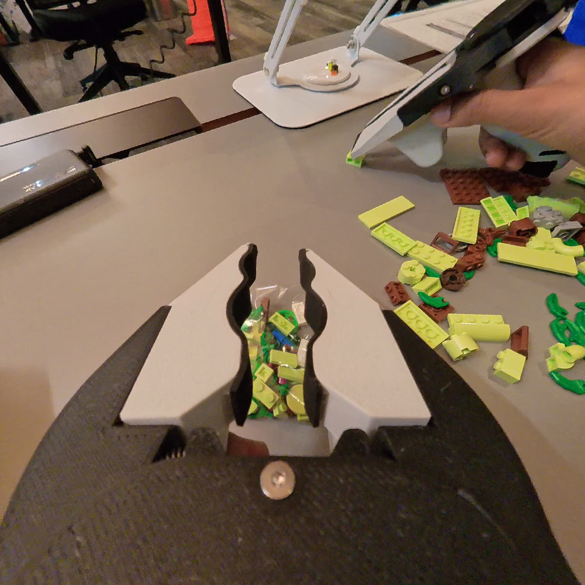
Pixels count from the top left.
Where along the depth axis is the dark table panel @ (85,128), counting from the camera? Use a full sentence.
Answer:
The dark table panel @ (85,128) has a depth from the camera of 35.1 centimeters.
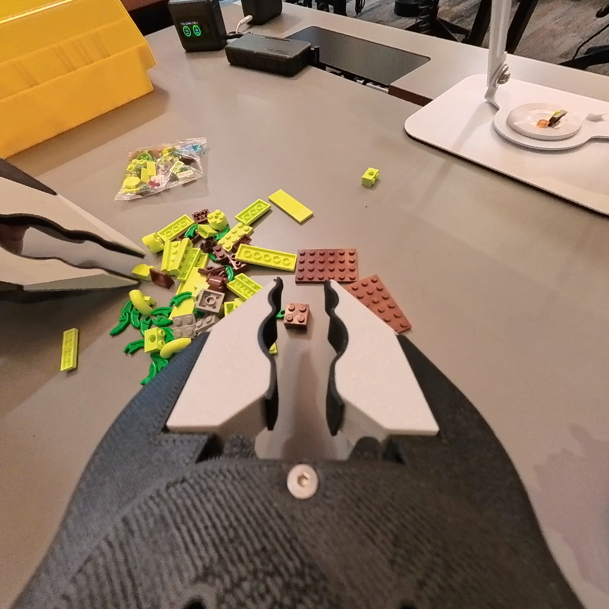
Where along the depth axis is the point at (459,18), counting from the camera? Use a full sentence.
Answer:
The point at (459,18) has a depth from the camera of 207.9 centimeters.
